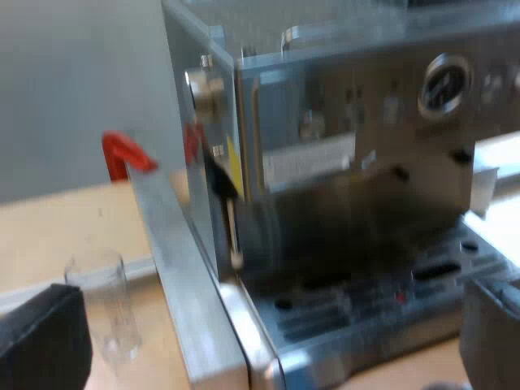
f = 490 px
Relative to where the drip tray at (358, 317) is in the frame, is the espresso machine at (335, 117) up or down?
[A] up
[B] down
[A] up
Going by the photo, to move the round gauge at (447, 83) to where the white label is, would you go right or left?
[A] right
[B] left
[B] left
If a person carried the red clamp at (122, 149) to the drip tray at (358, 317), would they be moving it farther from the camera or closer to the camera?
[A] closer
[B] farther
[A] closer
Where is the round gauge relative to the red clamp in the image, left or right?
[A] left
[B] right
[B] right
